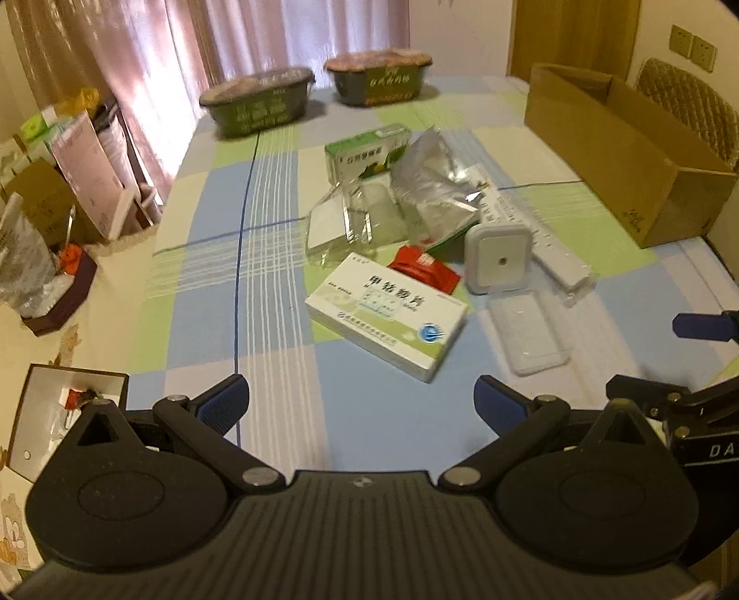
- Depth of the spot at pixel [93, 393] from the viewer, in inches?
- Maybe 20.5 in.
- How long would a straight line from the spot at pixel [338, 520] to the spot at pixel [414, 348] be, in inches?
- Looks like 8.5 in.
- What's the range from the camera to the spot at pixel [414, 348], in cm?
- Maybe 26.0 cm.
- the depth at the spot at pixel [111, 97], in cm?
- Roughly 104.6 cm.
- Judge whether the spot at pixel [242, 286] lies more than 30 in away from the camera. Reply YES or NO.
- NO
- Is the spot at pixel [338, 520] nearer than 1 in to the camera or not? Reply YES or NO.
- NO
